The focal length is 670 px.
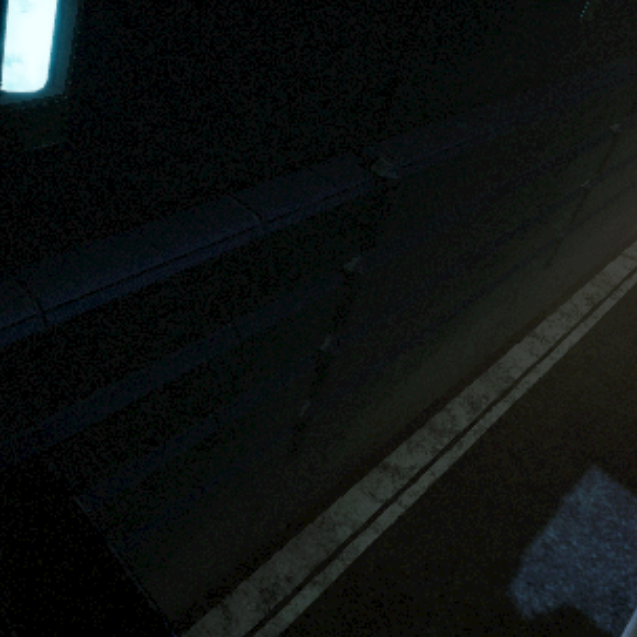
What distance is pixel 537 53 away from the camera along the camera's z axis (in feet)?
20.4

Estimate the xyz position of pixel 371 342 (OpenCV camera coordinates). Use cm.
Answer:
(50, 19, 691)

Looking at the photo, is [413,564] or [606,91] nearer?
[606,91]

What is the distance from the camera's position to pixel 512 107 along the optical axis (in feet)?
21.5

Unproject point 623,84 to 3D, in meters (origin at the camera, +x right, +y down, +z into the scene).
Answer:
(3.70, -2.90, 8.24)

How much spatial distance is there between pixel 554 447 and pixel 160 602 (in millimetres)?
7073

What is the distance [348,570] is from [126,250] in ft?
22.5

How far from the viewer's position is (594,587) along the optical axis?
400 inches

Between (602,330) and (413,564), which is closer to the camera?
(413,564)

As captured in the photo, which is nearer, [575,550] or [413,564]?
[413,564]

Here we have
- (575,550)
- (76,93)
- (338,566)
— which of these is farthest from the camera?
(575,550)

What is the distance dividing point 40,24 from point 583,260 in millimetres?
14190

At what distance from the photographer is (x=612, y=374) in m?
13.7

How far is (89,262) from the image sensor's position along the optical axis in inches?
135

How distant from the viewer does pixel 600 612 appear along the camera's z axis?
9910mm

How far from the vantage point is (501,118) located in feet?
20.6

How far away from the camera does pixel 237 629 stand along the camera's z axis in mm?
8407

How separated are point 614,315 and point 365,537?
8.43m

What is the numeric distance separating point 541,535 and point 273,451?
18.2 feet

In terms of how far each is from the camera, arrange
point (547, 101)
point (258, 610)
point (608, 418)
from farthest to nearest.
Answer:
1. point (608, 418)
2. point (258, 610)
3. point (547, 101)

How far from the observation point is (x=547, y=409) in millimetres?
12485

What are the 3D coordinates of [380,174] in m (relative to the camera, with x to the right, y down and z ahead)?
(0.46, -1.12, 5.08)

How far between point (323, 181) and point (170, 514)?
121 inches
